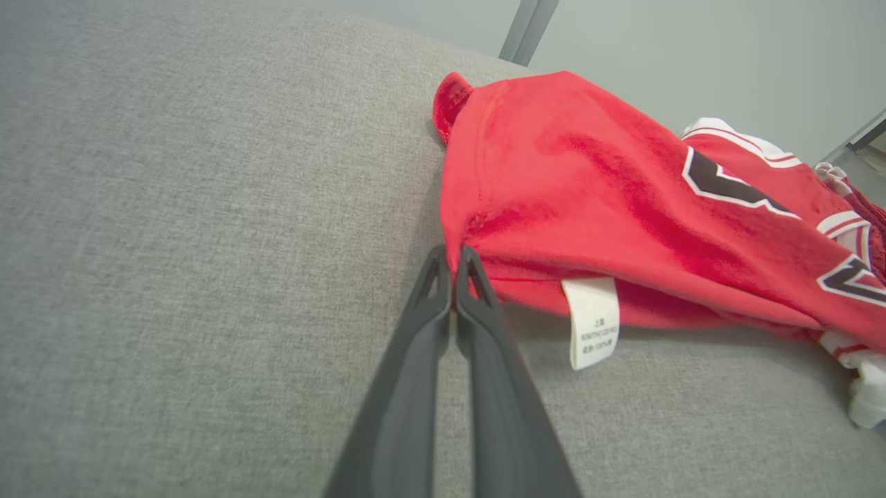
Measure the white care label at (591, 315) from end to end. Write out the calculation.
Actual size ~ 3.2 cm
Edge pixels: (588, 279), (597, 362)
Apparent size = sqrt((597 - 588)**2 + (362 - 279)**2) = 83 px
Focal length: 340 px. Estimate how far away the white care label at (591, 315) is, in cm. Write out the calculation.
Distance = focal length * actual size / apparent size = 340 * 3.2 / 83 = 13.1 cm
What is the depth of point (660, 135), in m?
0.182
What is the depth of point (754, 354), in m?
0.183
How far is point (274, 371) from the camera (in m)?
0.111
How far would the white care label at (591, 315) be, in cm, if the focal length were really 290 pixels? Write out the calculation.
Distance = focal length * actual size / apparent size = 290 * 3.2 / 83 = 11.2 cm
